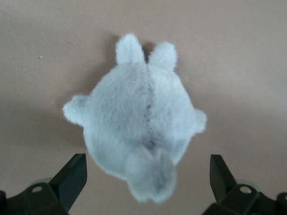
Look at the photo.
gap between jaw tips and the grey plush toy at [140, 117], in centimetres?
4.4 centimetres, roughly.
